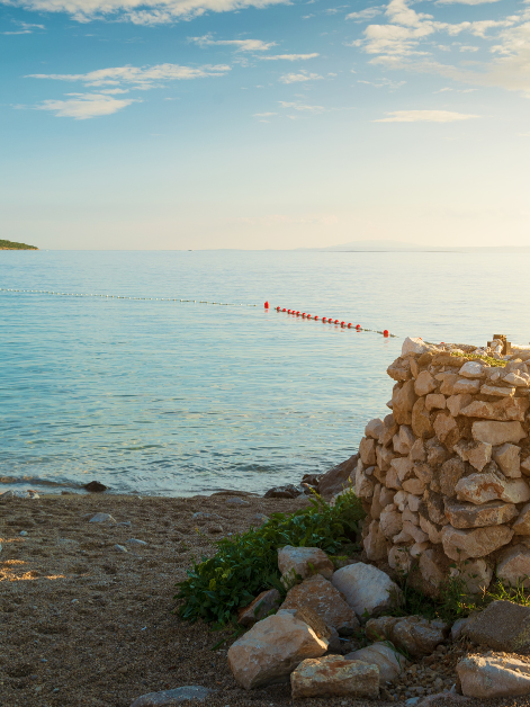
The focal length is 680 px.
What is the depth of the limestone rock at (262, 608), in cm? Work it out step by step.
Edges: (240, 624), (279, 591)
Physical span ≈ 42.7 cm
Apparent span = sqrt((279 - 240)^2 + (624 - 591)^2) = 51 px
Depth = focal length * physical span / apparent span = 680 * 42.7 / 51 = 569.3 cm
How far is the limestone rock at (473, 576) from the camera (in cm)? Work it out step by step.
Edges: (450, 575), (492, 575)
Physical span ≈ 31.5 cm
Apparent span = 492 - 450 = 42 px
Depth = focal length * physical span / apparent span = 680 * 31.5 / 42 = 510.0 cm
